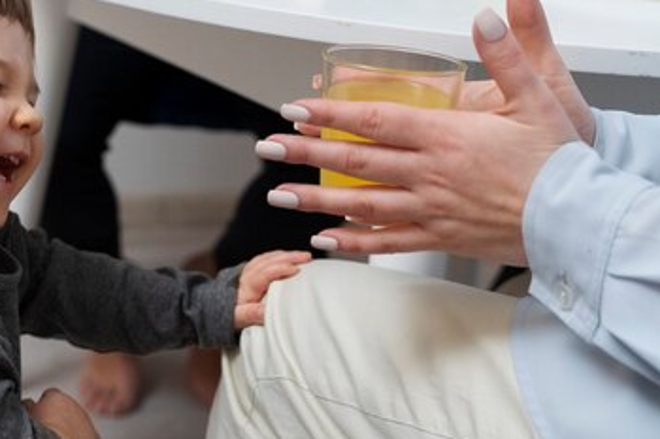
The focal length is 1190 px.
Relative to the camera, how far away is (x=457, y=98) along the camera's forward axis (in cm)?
83

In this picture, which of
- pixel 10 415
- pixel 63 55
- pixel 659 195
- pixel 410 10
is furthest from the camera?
pixel 63 55

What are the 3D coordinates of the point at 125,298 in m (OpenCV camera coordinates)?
(-0.17, 0.07, 0.99)

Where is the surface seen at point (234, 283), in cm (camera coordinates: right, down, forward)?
(-8, 5, 98)

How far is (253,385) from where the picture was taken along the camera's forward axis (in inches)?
34.0

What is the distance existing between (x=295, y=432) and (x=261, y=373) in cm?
5

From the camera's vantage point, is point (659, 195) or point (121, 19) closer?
point (659, 195)

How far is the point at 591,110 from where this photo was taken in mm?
836

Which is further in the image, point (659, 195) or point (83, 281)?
point (83, 281)

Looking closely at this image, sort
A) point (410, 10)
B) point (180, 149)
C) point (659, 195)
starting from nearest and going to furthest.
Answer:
point (659, 195) < point (410, 10) < point (180, 149)

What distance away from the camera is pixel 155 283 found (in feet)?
3.29

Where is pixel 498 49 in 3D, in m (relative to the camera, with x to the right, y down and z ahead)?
(0.10, -0.10, 0.70)

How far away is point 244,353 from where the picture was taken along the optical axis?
2.94ft

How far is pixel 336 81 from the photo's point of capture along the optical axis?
81cm

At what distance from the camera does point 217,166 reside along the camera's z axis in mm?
2417

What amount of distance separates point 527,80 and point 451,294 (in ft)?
0.60

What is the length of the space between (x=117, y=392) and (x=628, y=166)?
1036mm

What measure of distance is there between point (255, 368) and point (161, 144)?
5.00ft

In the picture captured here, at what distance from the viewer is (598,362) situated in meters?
0.73

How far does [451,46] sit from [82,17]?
1.51ft

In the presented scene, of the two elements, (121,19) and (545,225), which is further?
(121,19)

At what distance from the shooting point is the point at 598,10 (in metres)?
1.04

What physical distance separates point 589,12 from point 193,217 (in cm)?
149
